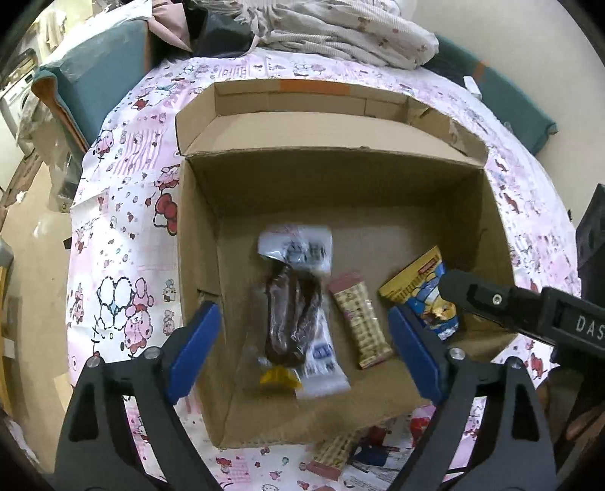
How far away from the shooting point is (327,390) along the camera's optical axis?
0.17 metres

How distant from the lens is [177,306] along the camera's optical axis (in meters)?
0.21

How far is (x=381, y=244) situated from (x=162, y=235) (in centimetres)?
25.3

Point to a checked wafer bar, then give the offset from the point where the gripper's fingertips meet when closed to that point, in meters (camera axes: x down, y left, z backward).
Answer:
(360, 322), offset (0.043, -0.055, -0.080)

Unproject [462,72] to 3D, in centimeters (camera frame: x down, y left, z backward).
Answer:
(-86.8, -81.1, -73.6)

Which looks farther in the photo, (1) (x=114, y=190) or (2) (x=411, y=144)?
(1) (x=114, y=190)

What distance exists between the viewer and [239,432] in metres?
0.11

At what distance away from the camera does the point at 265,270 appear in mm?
220

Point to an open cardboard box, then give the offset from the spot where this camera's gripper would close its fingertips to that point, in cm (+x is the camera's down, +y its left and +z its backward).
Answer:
(197, 234), offset (-4.0, 7.3, -1.8)

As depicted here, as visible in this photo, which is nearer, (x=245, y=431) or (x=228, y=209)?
(x=245, y=431)

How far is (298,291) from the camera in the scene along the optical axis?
0.20m

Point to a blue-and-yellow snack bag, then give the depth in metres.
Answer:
(423,295), 0.205 metres

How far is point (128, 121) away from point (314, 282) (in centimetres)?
45.1

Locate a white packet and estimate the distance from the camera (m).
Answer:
(323, 362), 0.184 m

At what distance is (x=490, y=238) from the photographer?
7.44 inches

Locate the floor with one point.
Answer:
(34,234)

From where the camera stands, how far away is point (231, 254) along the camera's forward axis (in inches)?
8.60

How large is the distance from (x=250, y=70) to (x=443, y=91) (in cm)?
72.6

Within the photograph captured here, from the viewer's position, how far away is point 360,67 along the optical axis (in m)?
0.60

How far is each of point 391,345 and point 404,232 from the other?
0.13 meters

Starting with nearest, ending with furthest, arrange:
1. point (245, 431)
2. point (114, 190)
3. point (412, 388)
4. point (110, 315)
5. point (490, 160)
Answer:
point (245, 431), point (412, 388), point (110, 315), point (114, 190), point (490, 160)

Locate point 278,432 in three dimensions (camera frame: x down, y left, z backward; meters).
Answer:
(0.117, 0.016, -0.107)
